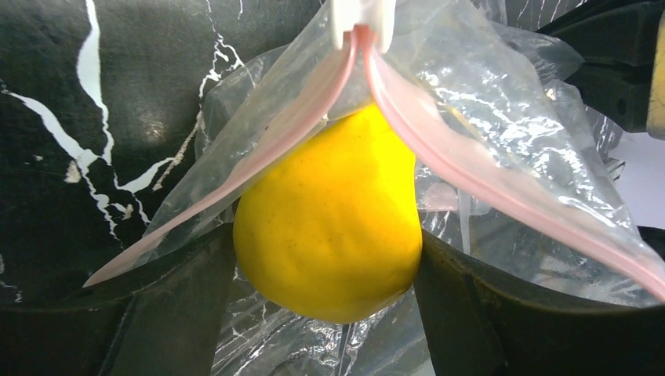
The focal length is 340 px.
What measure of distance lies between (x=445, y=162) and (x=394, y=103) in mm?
24

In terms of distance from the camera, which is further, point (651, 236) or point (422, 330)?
point (651, 236)

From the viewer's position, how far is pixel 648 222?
0.618m

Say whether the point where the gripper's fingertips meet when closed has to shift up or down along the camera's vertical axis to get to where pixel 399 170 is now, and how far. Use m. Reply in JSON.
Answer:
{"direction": "up", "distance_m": 0.025}

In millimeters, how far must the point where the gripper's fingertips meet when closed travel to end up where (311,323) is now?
112

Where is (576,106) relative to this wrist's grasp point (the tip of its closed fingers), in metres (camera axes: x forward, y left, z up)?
(0.024, -0.132, 0.062)

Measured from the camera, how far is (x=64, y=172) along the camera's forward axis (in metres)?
0.116

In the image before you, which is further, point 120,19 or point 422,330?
point 422,330

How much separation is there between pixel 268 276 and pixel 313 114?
0.058 meters

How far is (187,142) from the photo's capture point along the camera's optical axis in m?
0.138

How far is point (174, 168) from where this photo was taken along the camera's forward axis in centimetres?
13.8

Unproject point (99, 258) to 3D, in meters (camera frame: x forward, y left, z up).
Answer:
(0.133, 0.090, -0.026)

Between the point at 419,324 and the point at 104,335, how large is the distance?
1.074 ft

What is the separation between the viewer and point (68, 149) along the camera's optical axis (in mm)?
114

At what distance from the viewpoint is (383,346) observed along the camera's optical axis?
30.9cm

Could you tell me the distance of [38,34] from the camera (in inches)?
3.94

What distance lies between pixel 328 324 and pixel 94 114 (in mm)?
200

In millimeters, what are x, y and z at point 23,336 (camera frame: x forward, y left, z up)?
(48, 43, -21)

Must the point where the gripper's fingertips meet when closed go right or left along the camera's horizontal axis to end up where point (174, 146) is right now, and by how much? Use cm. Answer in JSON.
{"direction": "left", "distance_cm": 5.9}

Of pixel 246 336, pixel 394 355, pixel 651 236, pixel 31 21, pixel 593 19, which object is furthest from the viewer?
pixel 651 236

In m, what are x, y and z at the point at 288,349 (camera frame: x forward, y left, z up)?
(0.230, 0.025, -0.108)

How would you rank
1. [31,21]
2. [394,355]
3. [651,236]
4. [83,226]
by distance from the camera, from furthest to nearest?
1. [651,236]
2. [394,355]
3. [83,226]
4. [31,21]

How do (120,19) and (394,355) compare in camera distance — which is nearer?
(120,19)

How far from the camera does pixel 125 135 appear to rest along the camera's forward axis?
0.124 metres

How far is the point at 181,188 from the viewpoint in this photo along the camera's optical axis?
5.46 inches

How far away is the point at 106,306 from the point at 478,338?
0.080 m
